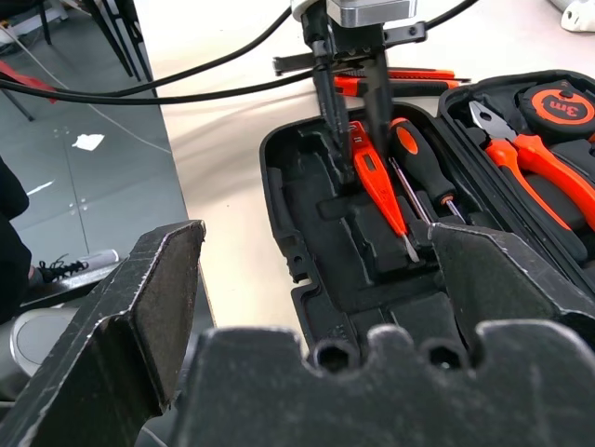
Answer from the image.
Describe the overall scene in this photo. An open black tool case holding orange and black hand tools sits on a pale tabletop, with a robot gripper reaching into it from above. Dark gripper jaws fill the bottom of the view. To the left, past the table's edge, there is a grey floor with part of a person's leg and shoe.
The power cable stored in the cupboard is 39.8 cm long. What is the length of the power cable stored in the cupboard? 39.8 cm
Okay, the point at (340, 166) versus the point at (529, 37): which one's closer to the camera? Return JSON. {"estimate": "point at (340, 166)"}
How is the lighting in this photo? Bright, with a washed-out tabletop
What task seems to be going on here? A robot gripper seems to be picking up a tool from a tool case or placing one into it.
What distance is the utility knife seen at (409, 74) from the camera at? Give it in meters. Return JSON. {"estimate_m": 0.345}
